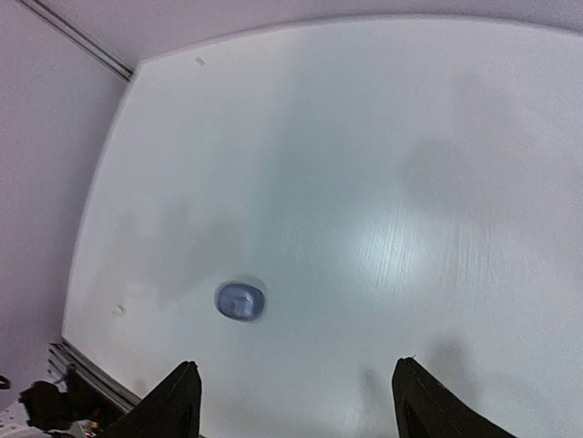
Q: Find the depth of the spot at 97,425.
[A] 348.4 centimeters
[B] 171.0 centimeters
[C] 83.9 centimeters
[D] 41.2 centimeters
A: [D] 41.2 centimeters
Q: Tell me the distance from the viewpoint to the spot at 286,99.
[A] 43.6 centimeters
[B] 22.4 centimeters
[C] 11.5 centimeters
[D] 5.9 centimeters
A: [A] 43.6 centimeters
Q: I want to know how far the spot at 143,182 is from the spot at 523,14.
[A] 49.5 centimeters
[B] 71.2 centimeters
A: [B] 71.2 centimeters
Q: Tell me the distance between the camera and the spot at 448,281.
[A] 56.8 centimeters
[B] 30.6 centimeters
A: [B] 30.6 centimeters
Q: Length of the straight line joining the spot at 97,425 and the spot at 286,99?
[A] 33.9 centimeters
[B] 257.4 centimeters
[C] 130.9 centimeters
[D] 66.6 centimeters
A: [D] 66.6 centimeters
Q: Estimate the distance between the camera and the spot at 369,126.
[A] 38.0 centimeters
[B] 17.7 centimeters
[C] 81.7 centimeters
[D] 8.2 centimeters
A: [A] 38.0 centimeters
